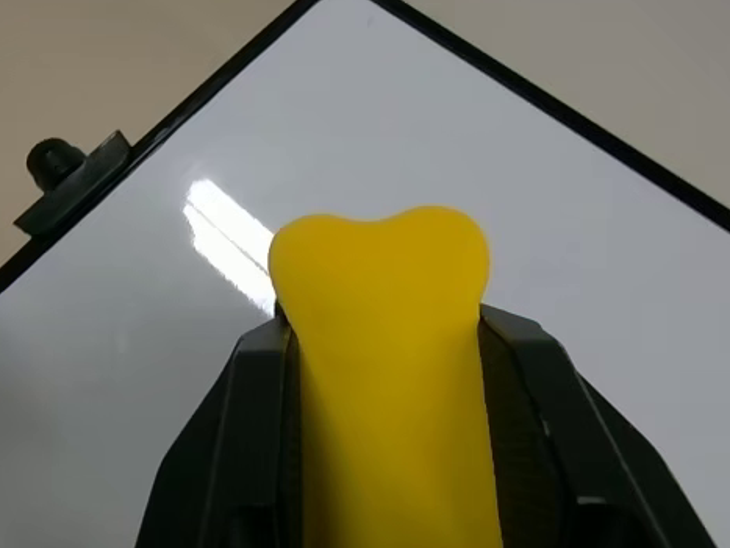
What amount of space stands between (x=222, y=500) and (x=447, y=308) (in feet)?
0.15

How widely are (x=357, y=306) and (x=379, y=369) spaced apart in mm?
10

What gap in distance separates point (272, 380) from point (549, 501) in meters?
0.03

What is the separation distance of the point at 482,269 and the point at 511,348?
0.84 inches

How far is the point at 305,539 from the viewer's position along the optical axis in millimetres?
83

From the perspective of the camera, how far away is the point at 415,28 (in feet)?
0.47

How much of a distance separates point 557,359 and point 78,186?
9.2 centimetres

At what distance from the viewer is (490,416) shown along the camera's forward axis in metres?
0.09

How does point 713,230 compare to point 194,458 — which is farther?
point 713,230

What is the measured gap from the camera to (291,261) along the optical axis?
0.10 metres

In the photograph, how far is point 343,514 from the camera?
83mm

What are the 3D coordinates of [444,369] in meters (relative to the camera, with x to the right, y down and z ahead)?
(0.012, 0.014, 0.092)

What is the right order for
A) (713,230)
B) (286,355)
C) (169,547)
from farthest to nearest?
(713,230) > (286,355) > (169,547)

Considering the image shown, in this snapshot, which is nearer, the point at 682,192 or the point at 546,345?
the point at 546,345

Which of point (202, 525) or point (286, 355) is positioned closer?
point (202, 525)

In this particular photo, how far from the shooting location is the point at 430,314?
9.5 centimetres

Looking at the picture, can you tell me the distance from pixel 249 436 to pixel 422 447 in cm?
3.0

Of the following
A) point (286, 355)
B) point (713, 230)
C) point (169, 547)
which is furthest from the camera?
point (713, 230)

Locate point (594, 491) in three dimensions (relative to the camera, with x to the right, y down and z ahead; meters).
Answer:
(0.023, 0.022, 0.063)

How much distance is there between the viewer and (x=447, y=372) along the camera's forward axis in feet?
0.30

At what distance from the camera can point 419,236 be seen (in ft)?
0.33

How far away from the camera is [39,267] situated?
0.12m

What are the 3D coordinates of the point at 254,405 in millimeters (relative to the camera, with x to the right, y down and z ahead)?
(-13, 15, 71)
